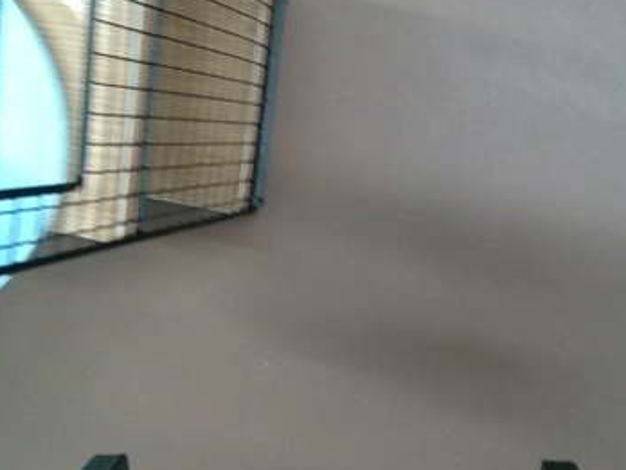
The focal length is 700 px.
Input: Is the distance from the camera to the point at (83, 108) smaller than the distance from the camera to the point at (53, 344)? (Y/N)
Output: Y
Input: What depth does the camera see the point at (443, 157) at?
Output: 44.3 cm
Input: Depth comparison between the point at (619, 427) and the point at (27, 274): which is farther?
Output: the point at (27, 274)
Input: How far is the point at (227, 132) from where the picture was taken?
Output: 47.1 cm
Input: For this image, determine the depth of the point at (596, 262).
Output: 42.1 cm
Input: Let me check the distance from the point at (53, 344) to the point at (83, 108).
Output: 30.6 cm
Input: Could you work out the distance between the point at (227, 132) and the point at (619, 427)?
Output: 32.0 cm
